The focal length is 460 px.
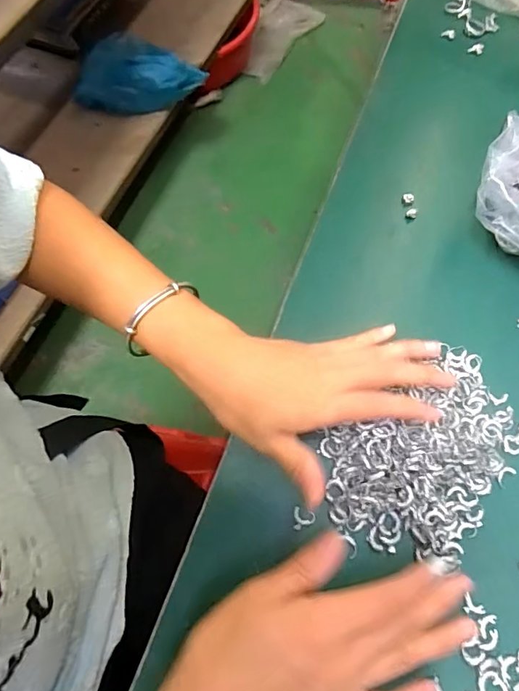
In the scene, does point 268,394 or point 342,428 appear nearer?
point 268,394

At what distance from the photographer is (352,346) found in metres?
0.313

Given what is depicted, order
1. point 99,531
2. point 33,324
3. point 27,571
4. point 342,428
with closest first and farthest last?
point 27,571 < point 342,428 < point 99,531 < point 33,324

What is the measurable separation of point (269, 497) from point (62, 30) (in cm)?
126.6

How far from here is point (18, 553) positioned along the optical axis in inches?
10.44

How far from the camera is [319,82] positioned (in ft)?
4.293

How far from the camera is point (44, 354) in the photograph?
3.652ft

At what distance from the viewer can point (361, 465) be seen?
30.7cm

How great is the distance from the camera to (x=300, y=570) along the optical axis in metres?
0.255

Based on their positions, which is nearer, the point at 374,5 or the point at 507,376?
the point at 507,376

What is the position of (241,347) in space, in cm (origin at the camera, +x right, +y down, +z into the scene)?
(-0.8, -0.1, 30.7)

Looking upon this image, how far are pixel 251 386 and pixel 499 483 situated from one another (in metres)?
0.181

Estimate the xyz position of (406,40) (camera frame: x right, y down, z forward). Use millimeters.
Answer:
(157, -323, 438)

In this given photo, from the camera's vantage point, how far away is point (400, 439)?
0.307 metres

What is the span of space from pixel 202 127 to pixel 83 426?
1.127 m

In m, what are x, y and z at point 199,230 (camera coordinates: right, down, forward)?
(-0.151, -0.327, 1.280)

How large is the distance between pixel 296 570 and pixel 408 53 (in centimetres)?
47.8

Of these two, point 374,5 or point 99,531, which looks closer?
point 99,531

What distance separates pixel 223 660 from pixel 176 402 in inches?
37.06

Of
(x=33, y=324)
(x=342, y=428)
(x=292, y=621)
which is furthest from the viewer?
(x=33, y=324)

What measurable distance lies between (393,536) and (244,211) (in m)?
1.068

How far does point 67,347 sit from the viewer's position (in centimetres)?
113.3

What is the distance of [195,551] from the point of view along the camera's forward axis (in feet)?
1.092
